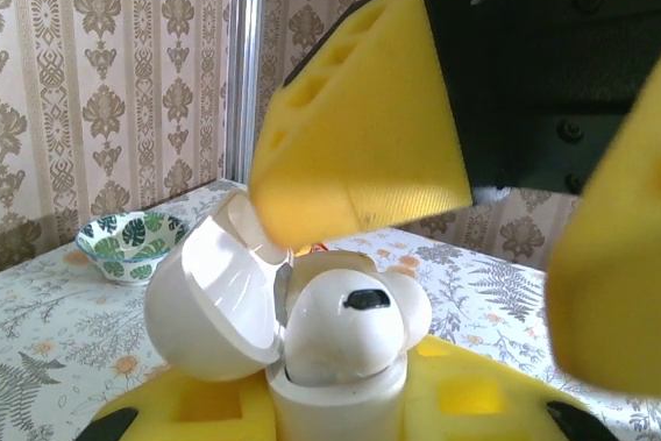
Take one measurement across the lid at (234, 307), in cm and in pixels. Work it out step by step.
Real size: about 2.1 cm
Edge pixels: (177, 246), (279, 355)
Apparent size = sqrt((279 - 177)^2 + (355 - 246)^2) = 149 px
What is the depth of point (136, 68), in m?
0.644
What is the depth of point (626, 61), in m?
0.095
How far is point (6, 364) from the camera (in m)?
0.392
